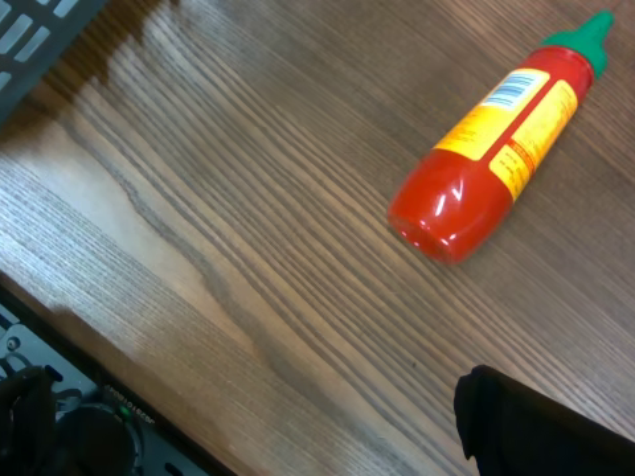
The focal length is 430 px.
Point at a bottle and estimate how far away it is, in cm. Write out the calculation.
Pixel: (459, 192)
Edges: (480, 102), (543, 155)
Size in the image = √((543 - 480)² + (155 - 102)²) = 82 px
True size ≈ 4.9 cm
Depth = focal length × true size / size in the image = 430 × 4.9 / 82 = 25.7 cm
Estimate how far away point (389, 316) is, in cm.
31.5
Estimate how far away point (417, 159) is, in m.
0.303
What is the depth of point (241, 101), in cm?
30.6
